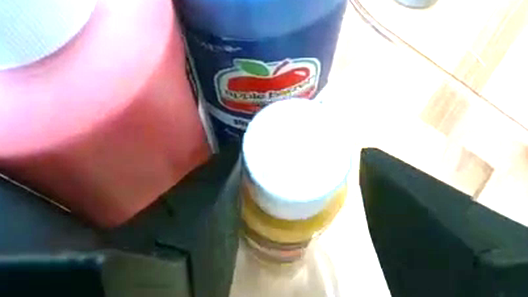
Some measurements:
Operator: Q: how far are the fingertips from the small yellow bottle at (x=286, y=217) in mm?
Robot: about 14 millimeters
